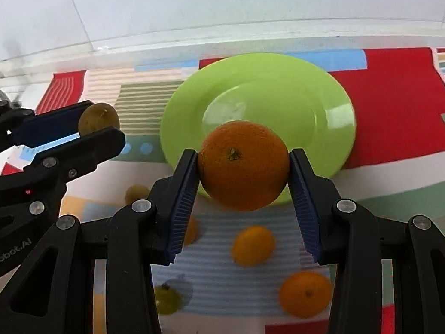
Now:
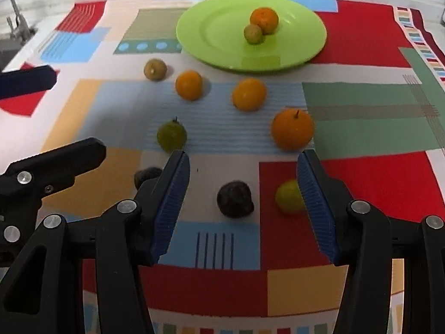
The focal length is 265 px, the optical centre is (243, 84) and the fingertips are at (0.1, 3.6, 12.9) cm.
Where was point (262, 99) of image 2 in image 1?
[269, 252]
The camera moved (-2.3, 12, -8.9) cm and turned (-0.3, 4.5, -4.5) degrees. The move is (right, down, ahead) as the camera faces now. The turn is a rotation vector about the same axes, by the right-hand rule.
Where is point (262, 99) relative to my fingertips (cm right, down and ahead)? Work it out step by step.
Same point in image 1: (269, 252)
Lens distortion: too large to triangulate
Estimated depth ≈ 27.1 cm
Right of the camera = (x − centre x) × depth ÷ focal length = (262 − 243) × 27.1 ÷ 265 = 1.9 cm
Down from the camera = (y − centre y) × depth ÷ focal length = (99 − 84) × 27.1 ÷ 265 = 1.5 cm
From the fingertips = (right, down, depth) − fingertips = (1.9, 1.5, 27.1) − (0.1, 3.6, 12.9) = (1.8, -2.1, 14.2) cm
Is that point where the fingertips would close? no
